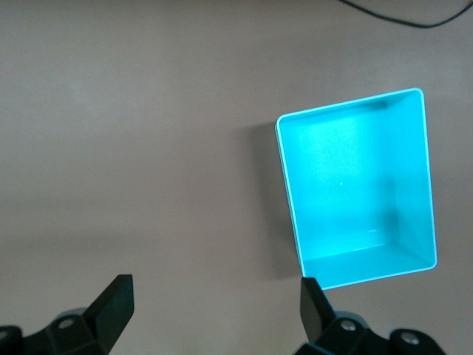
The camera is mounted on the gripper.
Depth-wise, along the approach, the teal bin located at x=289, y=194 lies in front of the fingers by 13.6 in.
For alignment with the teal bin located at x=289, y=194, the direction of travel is right.
